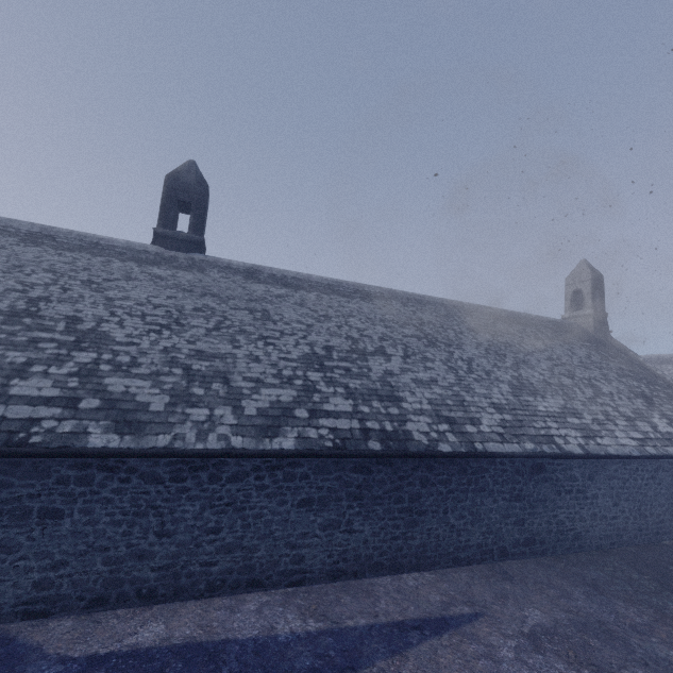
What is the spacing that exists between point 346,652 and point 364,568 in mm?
2293

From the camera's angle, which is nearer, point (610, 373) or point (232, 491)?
point (232, 491)

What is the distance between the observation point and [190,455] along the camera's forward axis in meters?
6.82

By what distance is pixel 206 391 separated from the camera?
8.19 meters

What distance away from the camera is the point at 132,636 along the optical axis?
225 inches

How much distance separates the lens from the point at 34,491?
608cm

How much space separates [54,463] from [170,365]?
2983 mm

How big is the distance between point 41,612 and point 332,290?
12.3 metres

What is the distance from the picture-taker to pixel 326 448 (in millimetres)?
7820

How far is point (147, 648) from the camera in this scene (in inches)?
217

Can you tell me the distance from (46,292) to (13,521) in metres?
6.09

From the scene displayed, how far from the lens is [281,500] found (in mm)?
7490

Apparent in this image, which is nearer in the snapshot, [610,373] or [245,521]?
[245,521]

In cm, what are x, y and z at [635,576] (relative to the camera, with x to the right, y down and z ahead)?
(789, 635, 901)

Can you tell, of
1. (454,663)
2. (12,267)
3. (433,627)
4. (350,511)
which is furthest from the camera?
(12,267)

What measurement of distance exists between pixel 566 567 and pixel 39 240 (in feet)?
62.0

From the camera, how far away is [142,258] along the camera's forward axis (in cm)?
1254

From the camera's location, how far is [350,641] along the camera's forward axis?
5.97 metres

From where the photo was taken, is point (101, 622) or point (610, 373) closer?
point (101, 622)

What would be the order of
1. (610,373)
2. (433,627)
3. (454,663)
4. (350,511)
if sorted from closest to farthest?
(454,663), (433,627), (350,511), (610,373)

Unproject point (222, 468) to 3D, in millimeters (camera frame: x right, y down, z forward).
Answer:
(-2391, 2770, 7160)

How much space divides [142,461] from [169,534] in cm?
152

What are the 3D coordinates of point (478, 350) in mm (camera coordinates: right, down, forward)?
(5839, 570, 13948)
